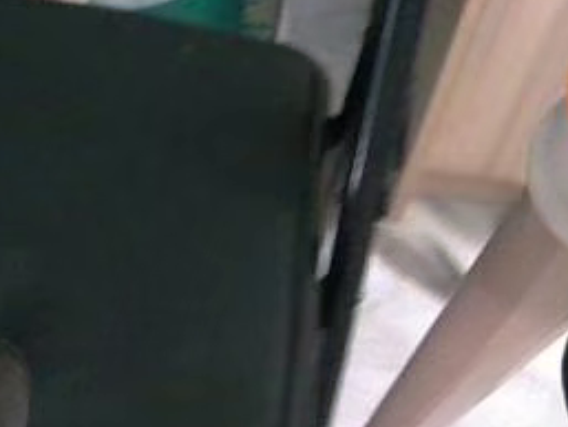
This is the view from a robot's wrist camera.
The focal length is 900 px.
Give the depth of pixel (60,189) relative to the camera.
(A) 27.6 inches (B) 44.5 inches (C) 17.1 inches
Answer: C
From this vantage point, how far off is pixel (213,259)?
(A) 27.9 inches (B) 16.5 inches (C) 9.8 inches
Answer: B
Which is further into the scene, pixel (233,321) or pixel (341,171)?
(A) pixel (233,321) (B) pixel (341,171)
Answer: B
